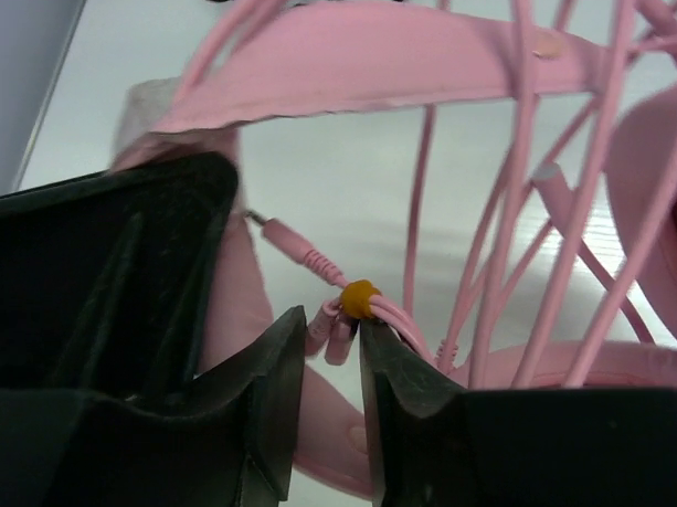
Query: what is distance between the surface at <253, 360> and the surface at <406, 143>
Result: About 25.7 centimetres.
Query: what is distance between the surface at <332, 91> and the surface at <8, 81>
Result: About 56.9 centimetres.
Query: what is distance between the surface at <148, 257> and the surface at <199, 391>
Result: About 4.1 centimetres.
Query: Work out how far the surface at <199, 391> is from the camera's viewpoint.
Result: The camera is 7.8 centimetres from the surface at <199, 391>.
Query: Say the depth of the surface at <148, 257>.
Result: Estimated at 10.5 centimetres.
